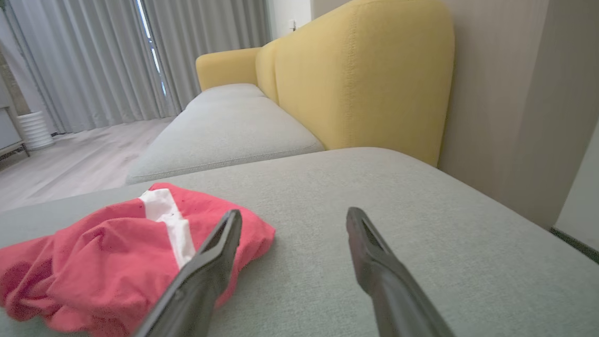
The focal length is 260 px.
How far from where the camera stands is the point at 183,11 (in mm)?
3221

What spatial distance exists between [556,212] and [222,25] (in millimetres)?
3668

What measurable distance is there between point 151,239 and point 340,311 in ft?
0.59

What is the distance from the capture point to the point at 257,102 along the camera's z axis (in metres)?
1.36

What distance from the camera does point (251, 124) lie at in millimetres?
875

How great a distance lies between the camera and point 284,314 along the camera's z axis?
202 millimetres

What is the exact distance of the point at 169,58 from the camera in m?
3.33

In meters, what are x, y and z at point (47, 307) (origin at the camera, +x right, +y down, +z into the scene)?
(-0.196, 0.107, 0.177)

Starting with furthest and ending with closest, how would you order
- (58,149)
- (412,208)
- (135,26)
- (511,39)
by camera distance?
(135,26)
(58,149)
(511,39)
(412,208)

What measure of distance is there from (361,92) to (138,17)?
359.6 cm

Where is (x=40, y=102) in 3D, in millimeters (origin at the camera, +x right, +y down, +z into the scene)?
(-3181, -829, 3050)

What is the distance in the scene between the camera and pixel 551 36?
0.51 meters

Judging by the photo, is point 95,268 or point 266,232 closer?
point 95,268

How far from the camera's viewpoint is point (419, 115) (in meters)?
0.71

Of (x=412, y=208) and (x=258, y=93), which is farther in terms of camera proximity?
(x=258, y=93)

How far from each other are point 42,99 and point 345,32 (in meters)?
4.16

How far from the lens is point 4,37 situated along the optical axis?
2.71m

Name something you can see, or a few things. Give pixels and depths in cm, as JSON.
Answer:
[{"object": "garment", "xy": [110, 259], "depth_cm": 18.9}]
